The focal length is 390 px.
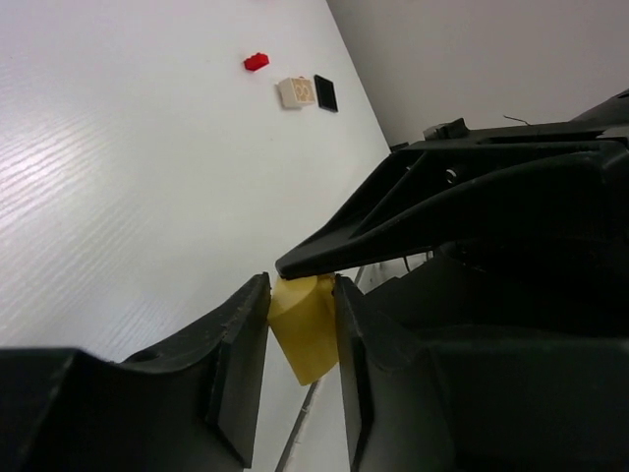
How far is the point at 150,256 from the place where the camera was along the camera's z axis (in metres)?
0.306

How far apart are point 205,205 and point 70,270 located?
13.1 centimetres

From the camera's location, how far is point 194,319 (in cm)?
33.0

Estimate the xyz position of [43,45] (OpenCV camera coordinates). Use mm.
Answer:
(-189, -131, 263)

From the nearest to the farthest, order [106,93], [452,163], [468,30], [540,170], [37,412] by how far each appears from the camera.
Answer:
[37,412] < [540,170] < [452,163] < [106,93] < [468,30]

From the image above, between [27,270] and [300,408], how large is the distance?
301mm

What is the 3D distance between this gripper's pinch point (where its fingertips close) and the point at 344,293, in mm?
29

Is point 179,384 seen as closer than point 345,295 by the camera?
Yes

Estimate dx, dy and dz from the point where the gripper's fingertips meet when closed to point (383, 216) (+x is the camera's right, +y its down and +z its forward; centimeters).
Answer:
(3.3, -2.6, 0.7)

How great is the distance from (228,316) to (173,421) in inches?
1.64

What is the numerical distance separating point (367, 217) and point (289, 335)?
5.6 cm

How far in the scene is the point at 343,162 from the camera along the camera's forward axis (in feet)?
1.941

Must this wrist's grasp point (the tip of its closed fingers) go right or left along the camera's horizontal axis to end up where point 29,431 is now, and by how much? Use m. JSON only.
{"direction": "left", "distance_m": 0.021}

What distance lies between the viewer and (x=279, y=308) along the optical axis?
0.141 m

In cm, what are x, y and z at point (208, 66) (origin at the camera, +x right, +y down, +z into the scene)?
(-11.1, -17.3, 39.0)

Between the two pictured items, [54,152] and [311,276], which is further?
[54,152]

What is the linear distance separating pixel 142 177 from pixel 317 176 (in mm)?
262

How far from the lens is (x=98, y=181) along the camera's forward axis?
0.920 feet

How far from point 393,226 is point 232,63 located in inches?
14.17

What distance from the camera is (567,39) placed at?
60.8 centimetres

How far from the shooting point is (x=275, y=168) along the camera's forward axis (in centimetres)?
45.3

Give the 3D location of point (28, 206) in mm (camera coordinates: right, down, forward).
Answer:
(-184, -19, 241)

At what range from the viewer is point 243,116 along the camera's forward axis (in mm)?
421

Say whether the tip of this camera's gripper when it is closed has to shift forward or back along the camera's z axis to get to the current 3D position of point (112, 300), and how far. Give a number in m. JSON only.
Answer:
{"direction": "forward", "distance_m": 0.126}

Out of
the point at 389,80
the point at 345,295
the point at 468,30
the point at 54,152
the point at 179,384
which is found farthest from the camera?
the point at 389,80

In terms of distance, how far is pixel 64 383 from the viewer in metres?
0.040

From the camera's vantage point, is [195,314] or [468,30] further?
[468,30]
